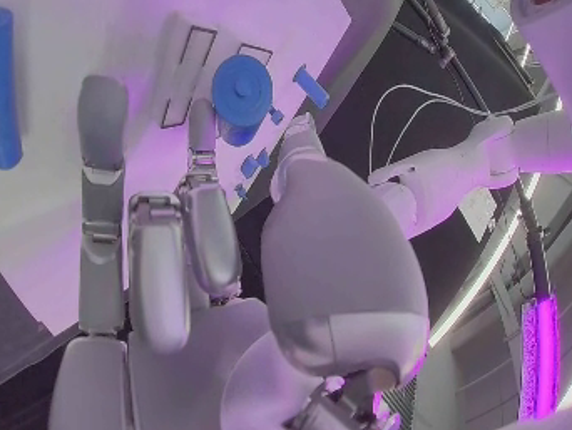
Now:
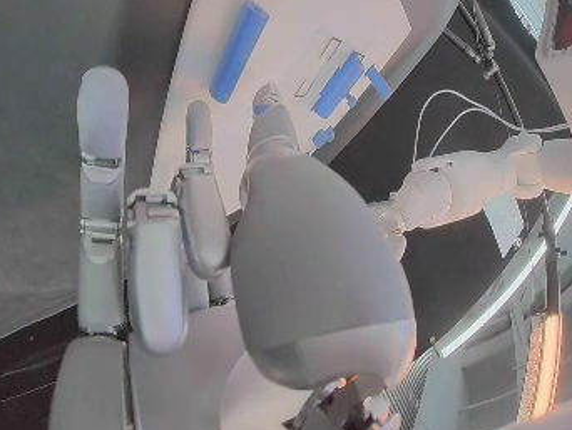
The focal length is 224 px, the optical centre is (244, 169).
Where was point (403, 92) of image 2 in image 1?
[353, 99]
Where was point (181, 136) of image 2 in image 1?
[5, 221]
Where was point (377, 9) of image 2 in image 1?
out of view
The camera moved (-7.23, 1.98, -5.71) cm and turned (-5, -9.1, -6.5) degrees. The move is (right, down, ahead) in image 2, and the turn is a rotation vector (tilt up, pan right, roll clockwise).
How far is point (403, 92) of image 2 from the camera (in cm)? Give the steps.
Same point in image 1: (353, 99)
Lens distortion: too large to triangulate
Estimated depth ≈ 68.9 cm
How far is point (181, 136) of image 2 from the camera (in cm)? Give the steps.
Same point in image 1: (5, 221)
Lens distortion: too large to triangulate
Estimated depth ≈ 15.8 cm
